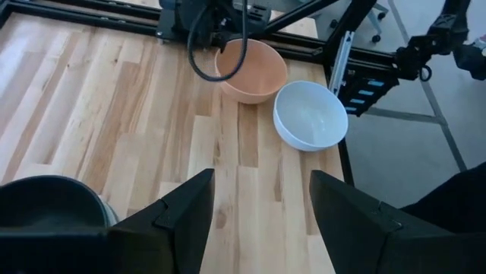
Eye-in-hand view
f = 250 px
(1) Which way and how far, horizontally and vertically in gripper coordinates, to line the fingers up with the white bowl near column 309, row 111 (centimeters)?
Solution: 12.6 centimeters to the right, 6.8 centimeters down
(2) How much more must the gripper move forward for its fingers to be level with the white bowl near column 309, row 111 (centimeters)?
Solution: 41.4 centimeters
